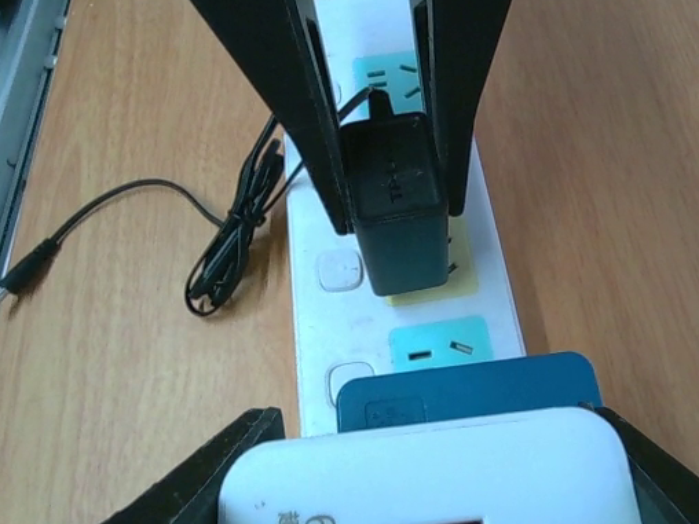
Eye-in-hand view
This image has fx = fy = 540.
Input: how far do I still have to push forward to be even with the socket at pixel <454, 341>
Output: 8.1 cm.
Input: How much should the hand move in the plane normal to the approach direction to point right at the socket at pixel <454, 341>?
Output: Right 0.9 cm, down 3.7 cm.
